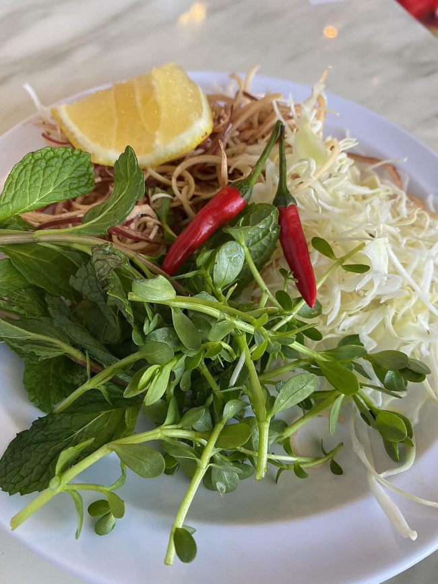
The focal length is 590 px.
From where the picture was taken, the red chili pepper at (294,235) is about 20.7 centimeters away.
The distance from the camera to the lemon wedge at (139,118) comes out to 23.7 centimeters.
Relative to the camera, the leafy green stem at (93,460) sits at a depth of 15.9 centimeters.
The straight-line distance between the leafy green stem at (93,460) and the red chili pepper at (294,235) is 10.1 centimeters.
